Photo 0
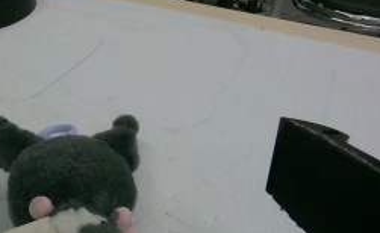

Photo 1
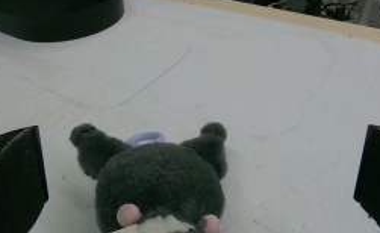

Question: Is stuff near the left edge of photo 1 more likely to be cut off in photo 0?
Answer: yes

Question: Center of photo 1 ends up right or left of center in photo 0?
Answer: left

